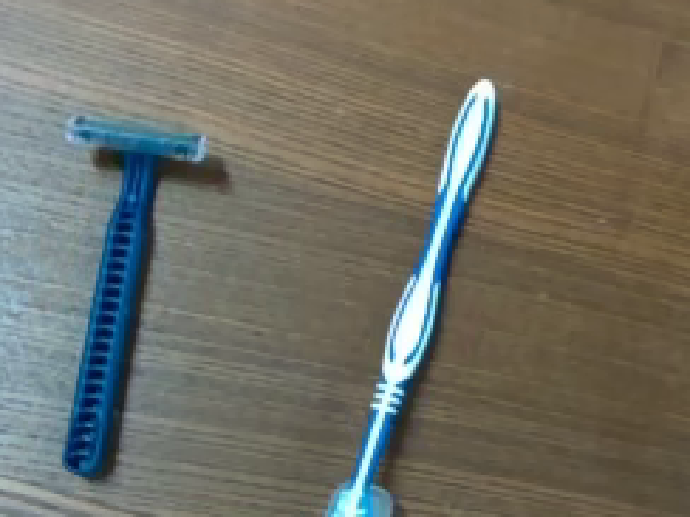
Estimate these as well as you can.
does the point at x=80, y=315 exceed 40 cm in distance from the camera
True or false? false
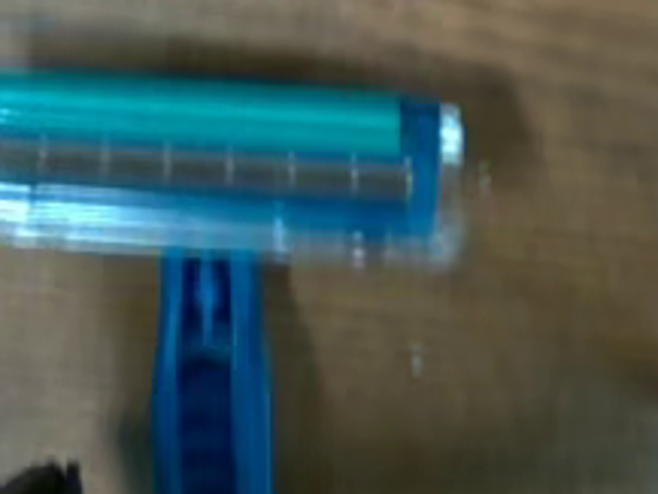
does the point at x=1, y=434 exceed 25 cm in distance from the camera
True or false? false
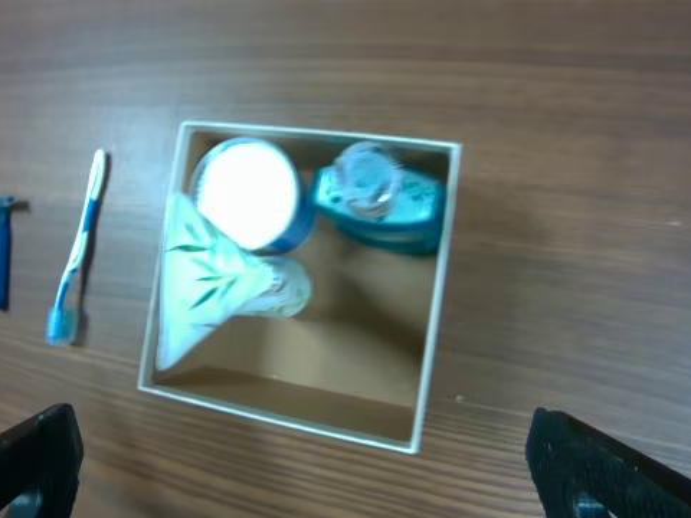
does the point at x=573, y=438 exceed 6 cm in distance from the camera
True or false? true
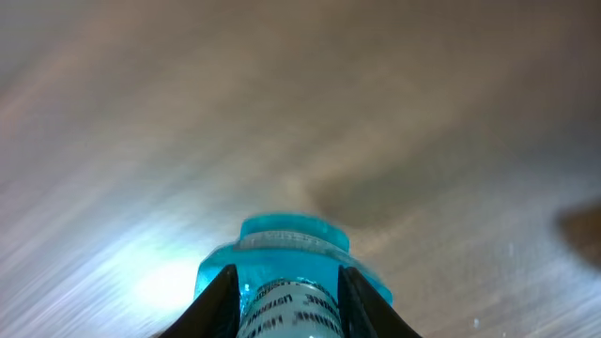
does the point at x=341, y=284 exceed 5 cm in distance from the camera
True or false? true
